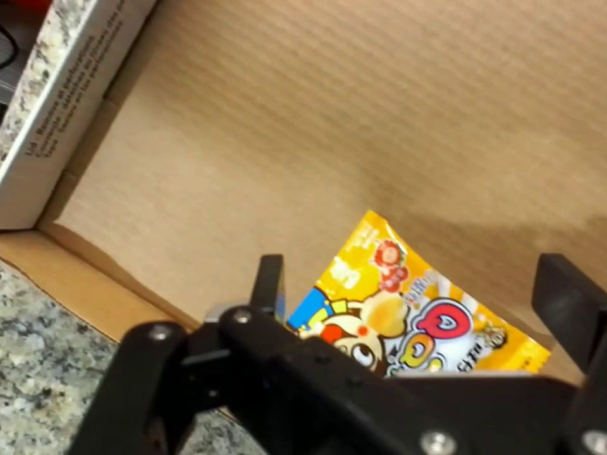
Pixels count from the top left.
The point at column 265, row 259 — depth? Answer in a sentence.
The point at column 265, row 259 has a depth from the camera of 15.1 centimeters.
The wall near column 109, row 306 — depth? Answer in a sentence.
The wall near column 109, row 306 has a depth from the camera of 24.0 centimeters.
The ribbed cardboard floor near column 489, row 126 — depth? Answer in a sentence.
The ribbed cardboard floor near column 489, row 126 has a depth from the camera of 23.5 centimeters.
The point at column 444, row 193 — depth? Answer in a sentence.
The point at column 444, row 193 has a depth from the camera of 23.9 centimeters.
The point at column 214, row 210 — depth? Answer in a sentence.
The point at column 214, row 210 has a depth from the camera of 25.3 centimeters.
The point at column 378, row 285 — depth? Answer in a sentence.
The point at column 378, row 285 has a depth from the camera of 22.9 centimeters.
